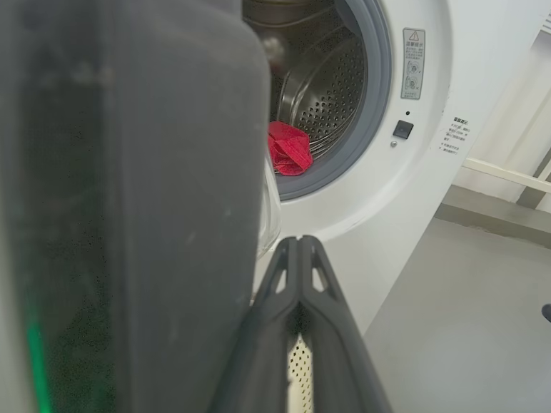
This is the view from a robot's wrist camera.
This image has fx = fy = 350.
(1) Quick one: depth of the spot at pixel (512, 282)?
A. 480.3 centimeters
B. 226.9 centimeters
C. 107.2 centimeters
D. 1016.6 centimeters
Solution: C.
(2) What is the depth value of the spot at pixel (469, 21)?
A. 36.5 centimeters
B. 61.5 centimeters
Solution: A.
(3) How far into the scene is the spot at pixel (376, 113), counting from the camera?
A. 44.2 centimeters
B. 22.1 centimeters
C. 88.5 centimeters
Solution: A.
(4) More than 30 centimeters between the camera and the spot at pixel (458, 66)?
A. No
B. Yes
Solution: B.
